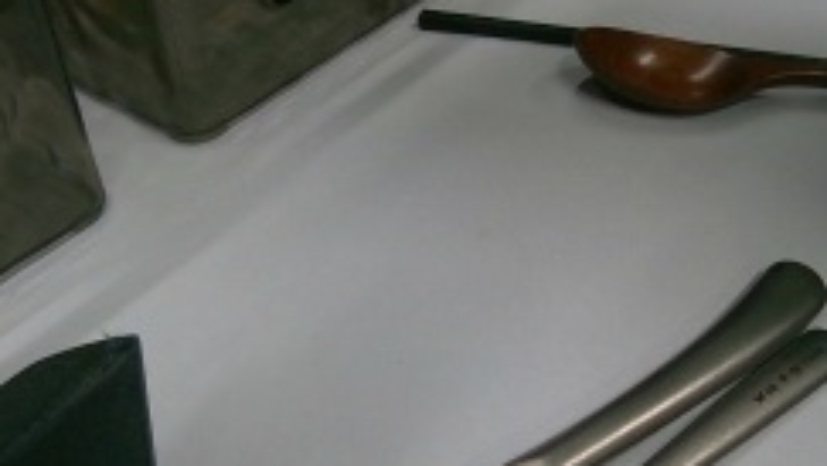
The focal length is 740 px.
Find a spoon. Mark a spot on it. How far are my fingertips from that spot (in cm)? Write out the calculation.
Where the fingertips would meet: pixel (509, 362), depth: about 11.4 cm
Spoon: pixel (678, 76), depth: about 25.4 cm
Forward = object depth - fingertip depth = 25.4 - 11.4 = 14.0 cm
Right of the fingertips: about 7.1 cm
Down from the fingertips: about -8.9 cm
Total distance = sqrt(forward^2 + right^2 + down^2) = sqrt(14.0^2 + 7.1^2 + (-8.9)^2) = 18.0 cm
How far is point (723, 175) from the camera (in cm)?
24.1
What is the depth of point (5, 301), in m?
0.186
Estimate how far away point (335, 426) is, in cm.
17.0
